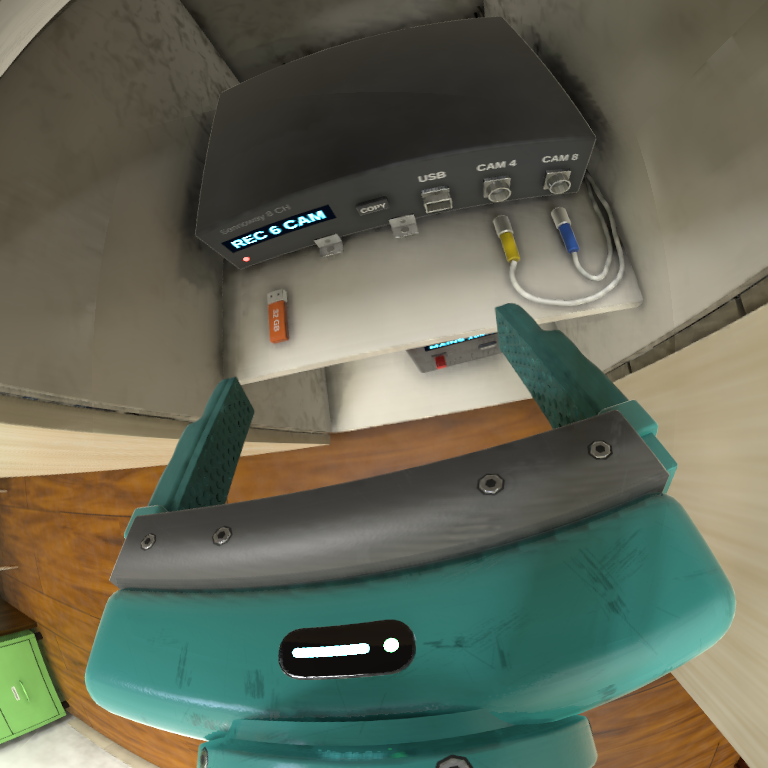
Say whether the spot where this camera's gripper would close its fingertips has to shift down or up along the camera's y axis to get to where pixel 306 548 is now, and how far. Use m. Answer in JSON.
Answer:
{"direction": "down", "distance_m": 0.037}

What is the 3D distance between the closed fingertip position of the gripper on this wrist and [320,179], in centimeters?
19.7

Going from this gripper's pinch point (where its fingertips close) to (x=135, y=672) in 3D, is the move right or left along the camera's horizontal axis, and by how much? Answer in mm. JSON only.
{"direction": "left", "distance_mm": 34}

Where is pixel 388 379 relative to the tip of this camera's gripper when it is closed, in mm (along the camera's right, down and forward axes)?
(15, 2, 481)

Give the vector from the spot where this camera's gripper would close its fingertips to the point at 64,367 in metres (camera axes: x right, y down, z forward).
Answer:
(-0.193, -0.001, 0.020)

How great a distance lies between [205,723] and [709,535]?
14.31 inches

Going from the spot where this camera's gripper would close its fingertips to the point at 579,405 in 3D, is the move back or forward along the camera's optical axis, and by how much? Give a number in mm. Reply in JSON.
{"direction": "back", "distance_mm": 67}

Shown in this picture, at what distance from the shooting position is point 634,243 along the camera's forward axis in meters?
0.27

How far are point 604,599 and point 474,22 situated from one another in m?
0.50

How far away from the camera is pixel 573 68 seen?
235mm

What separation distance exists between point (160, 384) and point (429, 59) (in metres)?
0.40

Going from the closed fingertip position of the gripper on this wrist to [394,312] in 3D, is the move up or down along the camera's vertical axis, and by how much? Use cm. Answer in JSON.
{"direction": "up", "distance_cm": 5.4}

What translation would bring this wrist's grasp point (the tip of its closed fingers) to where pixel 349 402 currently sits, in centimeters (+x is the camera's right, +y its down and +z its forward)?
(-5.3, 4.1, 49.0)

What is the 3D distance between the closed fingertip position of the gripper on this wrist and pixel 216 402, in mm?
63

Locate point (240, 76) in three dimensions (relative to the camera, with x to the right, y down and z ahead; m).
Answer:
(-0.236, -0.506, 0.432)

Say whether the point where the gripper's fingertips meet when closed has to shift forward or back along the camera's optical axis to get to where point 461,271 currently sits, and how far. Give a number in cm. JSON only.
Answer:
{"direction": "forward", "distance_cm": 16.4}

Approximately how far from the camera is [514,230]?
0.31 meters

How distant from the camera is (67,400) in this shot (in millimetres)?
177

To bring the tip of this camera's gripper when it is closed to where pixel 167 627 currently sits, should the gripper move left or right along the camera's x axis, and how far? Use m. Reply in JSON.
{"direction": "left", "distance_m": 0.029}

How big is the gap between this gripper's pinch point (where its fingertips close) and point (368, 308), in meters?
0.19
